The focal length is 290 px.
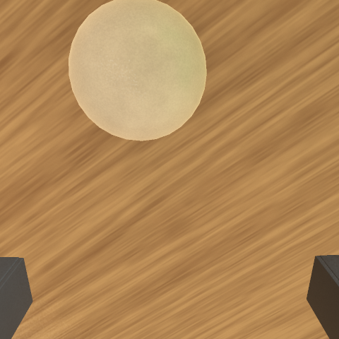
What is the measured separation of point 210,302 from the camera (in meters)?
0.230

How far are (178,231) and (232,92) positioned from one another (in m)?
0.103

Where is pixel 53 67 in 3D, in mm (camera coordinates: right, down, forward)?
(-70, -62, 175)

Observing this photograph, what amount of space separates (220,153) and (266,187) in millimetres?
41

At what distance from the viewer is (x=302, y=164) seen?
0.193 m

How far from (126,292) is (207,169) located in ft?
0.388

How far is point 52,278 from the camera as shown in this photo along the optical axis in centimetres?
22.2

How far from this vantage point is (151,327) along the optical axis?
238mm

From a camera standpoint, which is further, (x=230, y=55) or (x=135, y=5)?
(x=230, y=55)

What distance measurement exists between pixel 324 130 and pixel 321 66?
4.0 centimetres

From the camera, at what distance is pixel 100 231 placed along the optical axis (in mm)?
210

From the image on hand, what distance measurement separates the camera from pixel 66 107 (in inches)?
7.16

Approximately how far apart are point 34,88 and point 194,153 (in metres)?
0.108

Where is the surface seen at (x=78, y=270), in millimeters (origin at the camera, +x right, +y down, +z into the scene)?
(-69, 78, 220)

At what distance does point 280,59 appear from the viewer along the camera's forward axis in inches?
6.80

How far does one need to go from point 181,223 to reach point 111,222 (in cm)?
5.0

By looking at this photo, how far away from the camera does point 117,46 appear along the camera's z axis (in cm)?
11.1

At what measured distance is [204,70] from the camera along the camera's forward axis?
5.20 inches

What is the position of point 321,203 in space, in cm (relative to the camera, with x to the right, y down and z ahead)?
(10.9, 2.4, 20.3)

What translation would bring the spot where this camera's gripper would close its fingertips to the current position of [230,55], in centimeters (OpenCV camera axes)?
(3.7, -10.8, 6.9)

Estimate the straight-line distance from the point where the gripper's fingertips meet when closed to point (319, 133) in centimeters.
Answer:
14.4

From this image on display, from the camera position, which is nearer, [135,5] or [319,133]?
[135,5]
